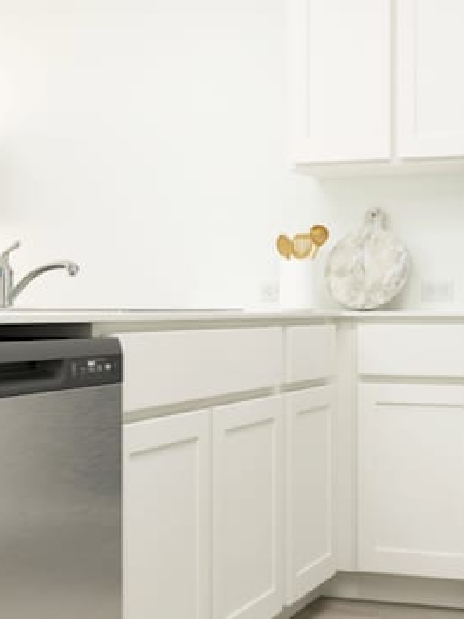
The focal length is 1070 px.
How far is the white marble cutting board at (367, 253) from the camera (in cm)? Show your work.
Opposite edges: (369, 209), (368, 310)
Physical size ~ 35.3 cm
Size in the image = sqrt((369 - 368)**2 + (310 - 209)**2) = 101 px
Distance from the camera = focal length * physical size / size in the image = 1070 * 35.3 / 101 = 374.0 cm
